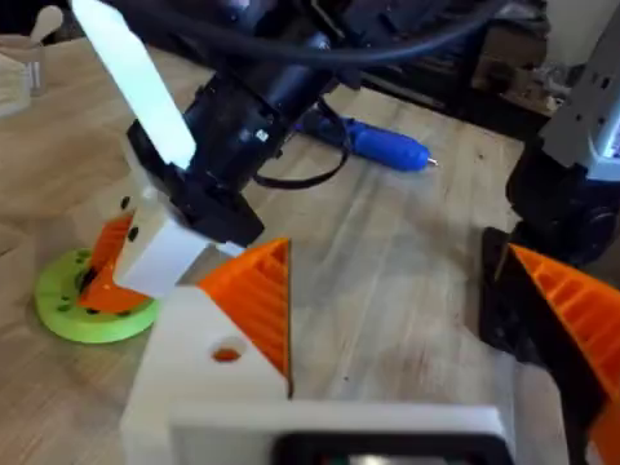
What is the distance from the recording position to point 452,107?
209.4 centimetres

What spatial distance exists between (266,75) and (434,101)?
2068mm

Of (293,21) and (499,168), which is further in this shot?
(499,168)

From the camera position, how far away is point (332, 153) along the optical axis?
2.272 feet

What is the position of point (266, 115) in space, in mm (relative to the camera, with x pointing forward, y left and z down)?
(271, 25, -67)

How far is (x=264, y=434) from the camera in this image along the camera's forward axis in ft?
0.29

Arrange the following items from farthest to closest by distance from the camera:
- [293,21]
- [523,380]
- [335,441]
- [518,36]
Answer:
[518,36]
[523,380]
[293,21]
[335,441]

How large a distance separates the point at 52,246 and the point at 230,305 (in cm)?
33.4

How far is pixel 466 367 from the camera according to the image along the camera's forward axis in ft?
1.35

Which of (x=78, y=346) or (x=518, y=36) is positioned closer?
(x=78, y=346)

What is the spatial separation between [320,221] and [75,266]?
0.27 metres

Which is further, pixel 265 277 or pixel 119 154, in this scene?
pixel 119 154

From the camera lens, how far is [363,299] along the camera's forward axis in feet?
1.48

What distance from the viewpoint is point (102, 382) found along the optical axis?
309 mm

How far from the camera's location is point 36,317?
0.34 m

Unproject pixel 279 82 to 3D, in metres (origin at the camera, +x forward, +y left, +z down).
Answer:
(0.260, 0.017, -0.083)

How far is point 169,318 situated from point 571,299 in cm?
11.3

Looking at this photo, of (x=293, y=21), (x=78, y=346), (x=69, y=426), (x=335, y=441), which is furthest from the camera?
(x=78, y=346)

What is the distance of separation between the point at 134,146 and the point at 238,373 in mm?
225

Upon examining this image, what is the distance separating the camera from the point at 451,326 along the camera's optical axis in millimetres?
452

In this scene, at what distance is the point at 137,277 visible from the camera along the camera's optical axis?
274 mm

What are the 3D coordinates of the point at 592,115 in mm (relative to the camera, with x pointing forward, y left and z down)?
(400, -231, -96)

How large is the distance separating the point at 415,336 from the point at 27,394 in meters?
0.31
